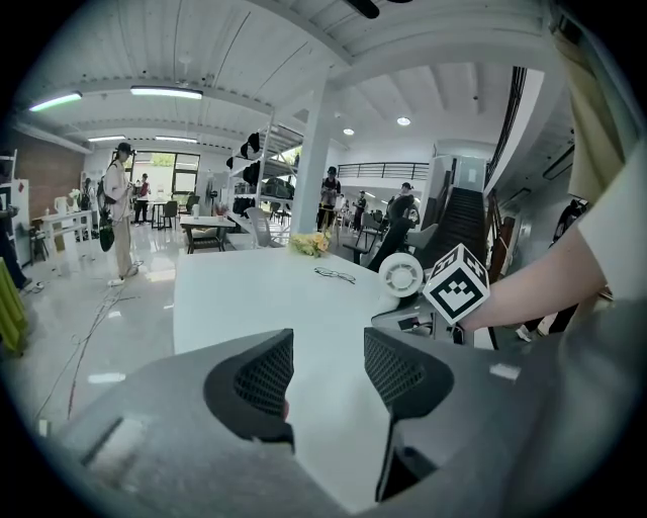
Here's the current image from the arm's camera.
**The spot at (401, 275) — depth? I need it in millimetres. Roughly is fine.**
Roughly 231 mm

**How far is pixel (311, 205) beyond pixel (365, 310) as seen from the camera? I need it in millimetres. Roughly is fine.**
Roughly 1447 mm

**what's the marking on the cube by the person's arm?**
It has black and white square fiducial-style patterns on its faces.

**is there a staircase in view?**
Yes, on the right

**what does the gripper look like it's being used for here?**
Handheld gripper work at a table

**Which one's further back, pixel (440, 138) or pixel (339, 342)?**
Pixel (440, 138)

